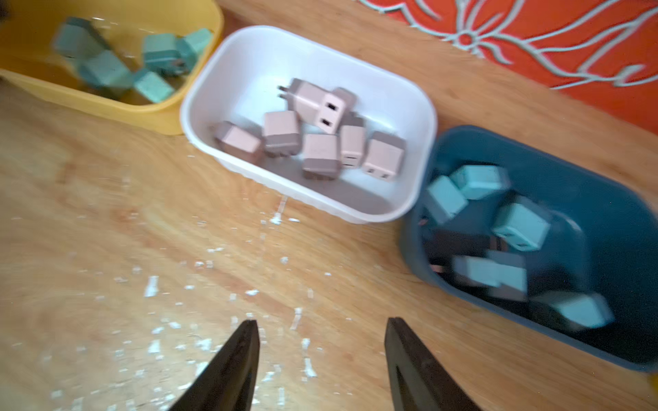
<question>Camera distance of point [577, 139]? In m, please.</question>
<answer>It's 0.337 meters away.</answer>
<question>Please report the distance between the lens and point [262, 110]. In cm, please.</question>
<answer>Its depth is about 30.5 centimeters.</answer>
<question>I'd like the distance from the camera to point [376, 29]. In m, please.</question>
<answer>Point [376, 29] sits about 0.371 meters away.</answer>
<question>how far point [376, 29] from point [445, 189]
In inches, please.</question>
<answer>The distance is about 10.8 inches.</answer>
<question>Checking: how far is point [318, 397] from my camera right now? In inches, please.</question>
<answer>8.7 inches, roughly.</answer>
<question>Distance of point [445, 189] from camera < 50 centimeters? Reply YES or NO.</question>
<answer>YES</answer>
